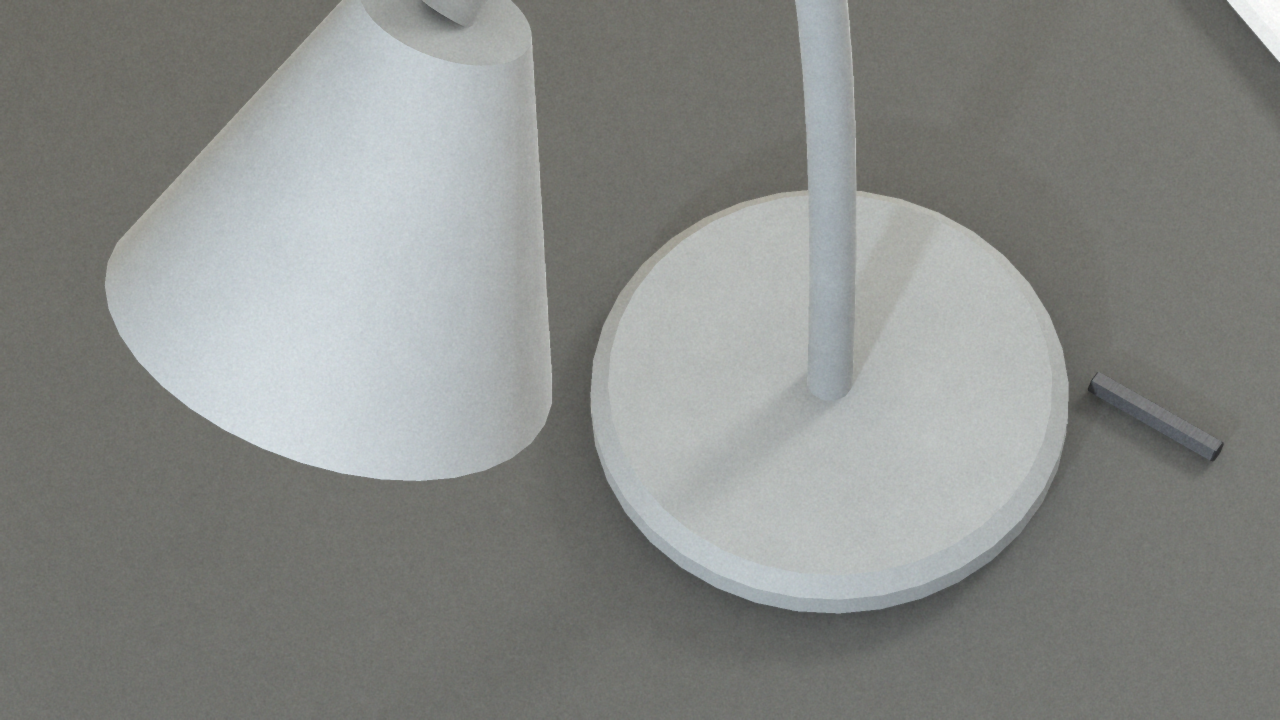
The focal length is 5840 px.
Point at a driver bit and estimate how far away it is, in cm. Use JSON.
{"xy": [1155, 416], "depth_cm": 166.7}
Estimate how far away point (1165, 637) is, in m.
1.637
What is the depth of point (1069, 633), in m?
1.638
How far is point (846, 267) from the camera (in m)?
1.596
